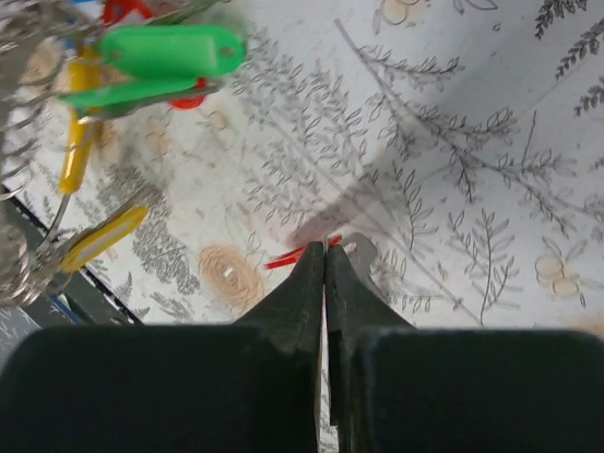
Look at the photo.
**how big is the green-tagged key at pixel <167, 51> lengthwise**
50 millimetres.

